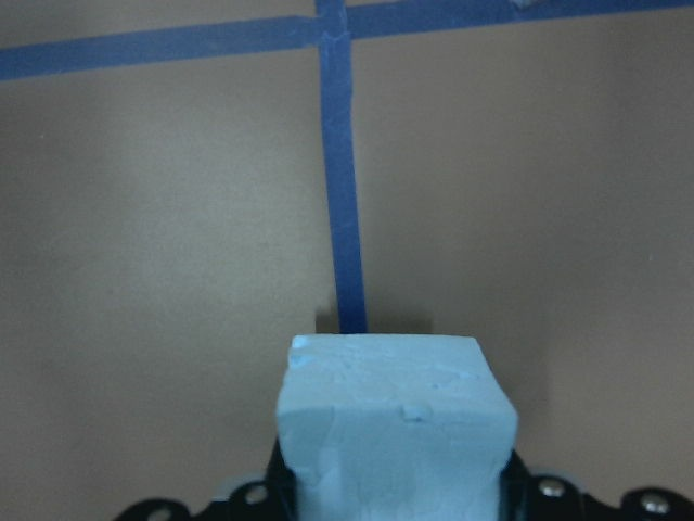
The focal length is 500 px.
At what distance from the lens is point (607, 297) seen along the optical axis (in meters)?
0.177

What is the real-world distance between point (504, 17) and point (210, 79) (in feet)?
0.316

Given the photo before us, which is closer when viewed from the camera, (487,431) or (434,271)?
(487,431)

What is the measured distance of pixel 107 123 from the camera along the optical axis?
17.4 centimetres

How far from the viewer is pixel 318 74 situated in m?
0.165

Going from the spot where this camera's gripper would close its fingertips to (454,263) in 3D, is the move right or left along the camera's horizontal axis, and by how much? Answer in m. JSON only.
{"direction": "right", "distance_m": 0.025}

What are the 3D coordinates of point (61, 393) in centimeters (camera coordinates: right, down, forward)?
(-11.6, 5.4, 20.3)

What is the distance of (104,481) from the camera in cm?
21.2

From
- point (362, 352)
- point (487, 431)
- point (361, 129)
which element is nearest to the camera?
point (487, 431)

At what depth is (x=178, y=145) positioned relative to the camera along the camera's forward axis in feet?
0.571

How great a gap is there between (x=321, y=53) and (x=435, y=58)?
37 millimetres

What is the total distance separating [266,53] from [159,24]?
3.6 cm

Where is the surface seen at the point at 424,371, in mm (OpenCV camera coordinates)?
(20, 30, 137)

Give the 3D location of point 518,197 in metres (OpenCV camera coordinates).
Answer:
(0.057, -0.021, 0.170)

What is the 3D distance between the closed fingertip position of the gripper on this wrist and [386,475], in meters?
0.040

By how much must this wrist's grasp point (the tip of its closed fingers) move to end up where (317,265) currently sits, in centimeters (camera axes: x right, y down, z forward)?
(-2.3, -5.6, 2.1)

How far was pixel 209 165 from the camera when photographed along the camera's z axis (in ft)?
0.574

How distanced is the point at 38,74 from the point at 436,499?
183 millimetres

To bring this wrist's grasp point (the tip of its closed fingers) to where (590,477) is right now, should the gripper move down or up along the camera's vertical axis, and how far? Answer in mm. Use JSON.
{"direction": "down", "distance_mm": 26}

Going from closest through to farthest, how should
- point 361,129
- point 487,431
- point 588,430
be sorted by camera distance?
point 487,431 → point 361,129 → point 588,430

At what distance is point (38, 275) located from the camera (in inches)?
7.49

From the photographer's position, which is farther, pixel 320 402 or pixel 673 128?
pixel 673 128

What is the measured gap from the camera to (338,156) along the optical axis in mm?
171

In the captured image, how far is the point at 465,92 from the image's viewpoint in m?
0.163

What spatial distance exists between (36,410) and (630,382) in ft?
0.763

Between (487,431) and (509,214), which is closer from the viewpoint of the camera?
(487,431)

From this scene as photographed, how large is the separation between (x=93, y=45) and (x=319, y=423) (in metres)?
0.144
